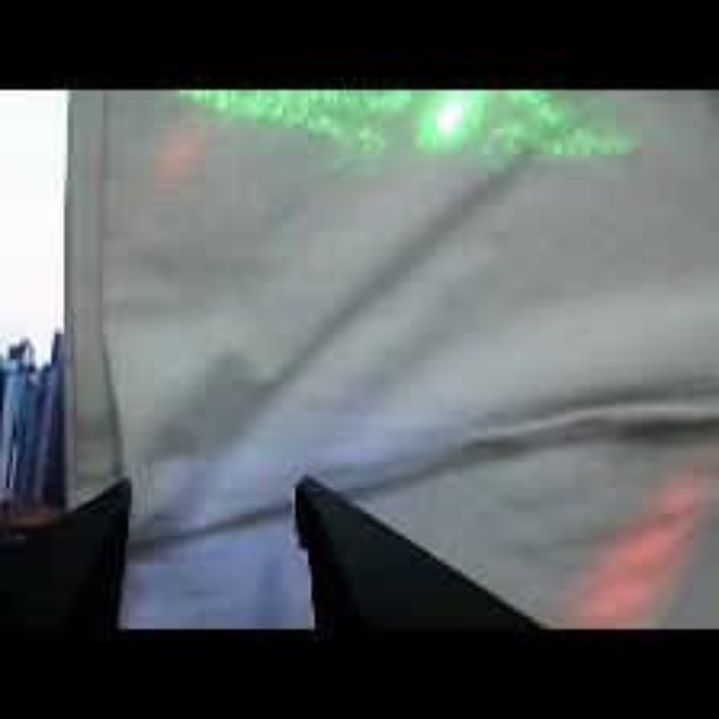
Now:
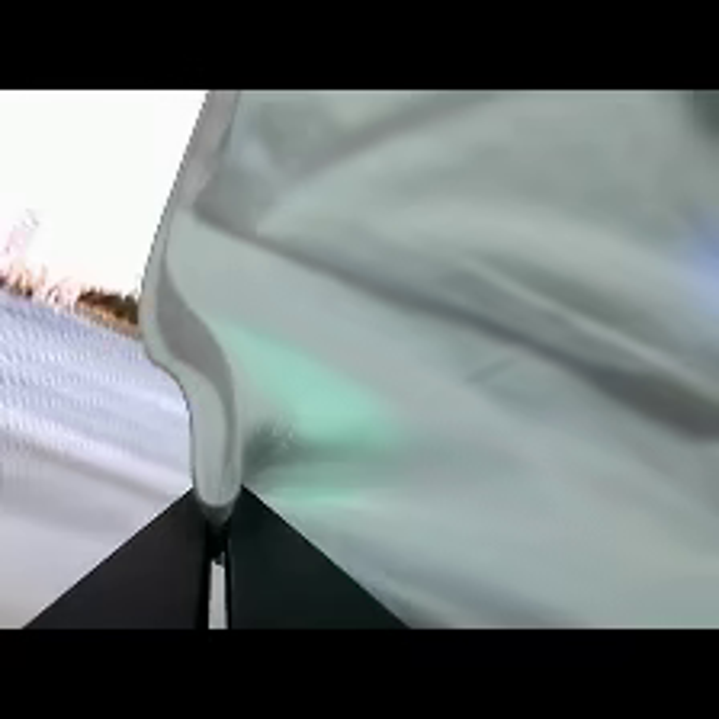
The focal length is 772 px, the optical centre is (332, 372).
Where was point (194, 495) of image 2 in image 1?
on the gripper
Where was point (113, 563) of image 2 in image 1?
on the gripper
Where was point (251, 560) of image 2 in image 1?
on the gripper
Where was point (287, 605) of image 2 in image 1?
on the gripper
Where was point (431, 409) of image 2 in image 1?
out of view
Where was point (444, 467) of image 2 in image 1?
out of view
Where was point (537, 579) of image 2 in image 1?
out of view
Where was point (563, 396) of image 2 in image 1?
out of view
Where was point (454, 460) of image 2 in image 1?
out of view
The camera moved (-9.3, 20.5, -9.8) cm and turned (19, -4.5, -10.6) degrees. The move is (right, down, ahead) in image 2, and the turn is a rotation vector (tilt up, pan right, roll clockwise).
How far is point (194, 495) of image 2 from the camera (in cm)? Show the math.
Same point in image 1: it moves with the camera, so can't triangulate
Depth by eye ~ 15.1 cm
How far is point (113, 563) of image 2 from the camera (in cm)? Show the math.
Same point in image 1: it moves with the camera, so can't triangulate
Depth by eye ~ 11.7 cm
